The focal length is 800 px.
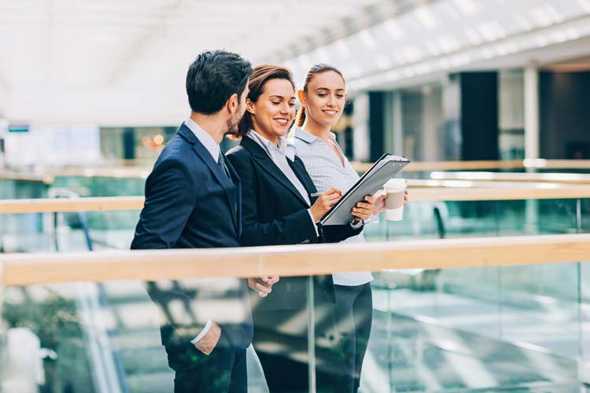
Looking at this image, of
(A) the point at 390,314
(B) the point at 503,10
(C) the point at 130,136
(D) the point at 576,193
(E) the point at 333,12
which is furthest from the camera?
(C) the point at 130,136

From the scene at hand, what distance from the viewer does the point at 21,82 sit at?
3516 centimetres

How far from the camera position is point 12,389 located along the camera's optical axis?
1843 mm

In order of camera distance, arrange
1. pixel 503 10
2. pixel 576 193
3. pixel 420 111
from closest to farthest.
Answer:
pixel 576 193
pixel 503 10
pixel 420 111

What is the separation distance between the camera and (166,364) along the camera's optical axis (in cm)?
199

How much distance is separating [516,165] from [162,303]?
16.2m

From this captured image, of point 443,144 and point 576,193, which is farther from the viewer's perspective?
point 443,144

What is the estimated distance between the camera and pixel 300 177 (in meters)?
2.75

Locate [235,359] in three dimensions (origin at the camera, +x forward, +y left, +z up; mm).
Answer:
(2051, 151, -416)

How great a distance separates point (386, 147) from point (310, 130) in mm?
25077

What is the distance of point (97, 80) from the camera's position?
35.0 meters

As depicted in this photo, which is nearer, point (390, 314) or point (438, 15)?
point (390, 314)

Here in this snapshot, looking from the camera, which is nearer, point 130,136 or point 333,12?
point 333,12

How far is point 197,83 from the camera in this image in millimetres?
2201

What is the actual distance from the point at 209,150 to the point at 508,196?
3.50m

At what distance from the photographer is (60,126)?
125 ft

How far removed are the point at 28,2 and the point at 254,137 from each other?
53.7 feet

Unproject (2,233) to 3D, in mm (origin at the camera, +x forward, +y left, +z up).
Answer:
(7516, 2729, -349)

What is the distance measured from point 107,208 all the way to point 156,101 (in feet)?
111

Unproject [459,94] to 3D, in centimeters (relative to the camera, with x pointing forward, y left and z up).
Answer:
(2098, -430, 266)

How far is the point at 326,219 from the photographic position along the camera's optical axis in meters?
2.56

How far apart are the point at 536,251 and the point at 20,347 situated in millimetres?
1333

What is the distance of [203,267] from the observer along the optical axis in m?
1.90
